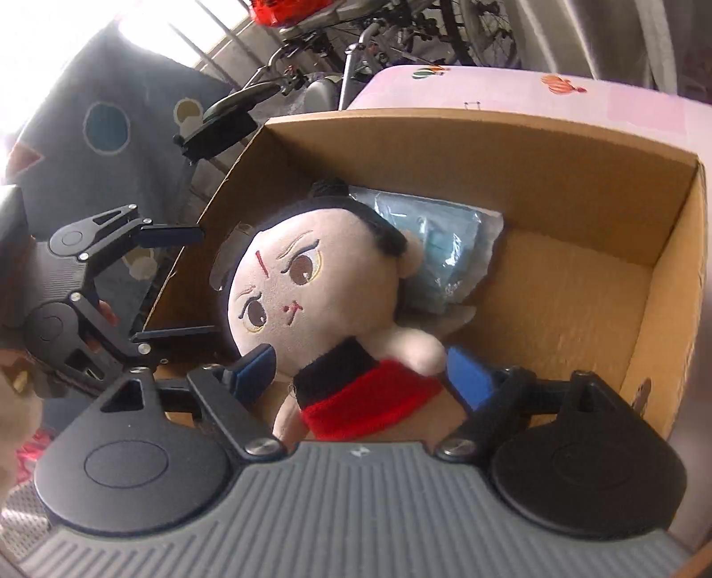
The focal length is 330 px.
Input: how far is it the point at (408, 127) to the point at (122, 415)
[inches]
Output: 9.3in
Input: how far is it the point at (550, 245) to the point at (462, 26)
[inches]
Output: 35.7in
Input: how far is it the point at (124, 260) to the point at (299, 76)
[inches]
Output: 41.3in
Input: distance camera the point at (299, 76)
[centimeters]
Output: 102.4cm
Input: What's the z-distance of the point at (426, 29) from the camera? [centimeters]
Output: 67.6cm
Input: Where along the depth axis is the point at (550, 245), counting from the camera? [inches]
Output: 9.4in
